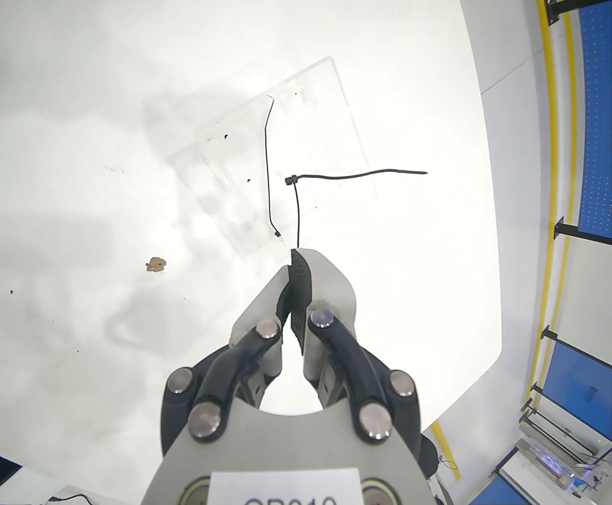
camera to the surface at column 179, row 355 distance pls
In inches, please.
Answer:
8.2
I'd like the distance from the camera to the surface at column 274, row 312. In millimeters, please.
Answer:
91
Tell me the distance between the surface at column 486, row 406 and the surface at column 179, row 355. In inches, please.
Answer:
130.4
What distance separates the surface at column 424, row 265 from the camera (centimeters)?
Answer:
29.4
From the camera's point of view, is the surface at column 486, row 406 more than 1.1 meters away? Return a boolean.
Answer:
True
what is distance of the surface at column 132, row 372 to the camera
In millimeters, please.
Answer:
198
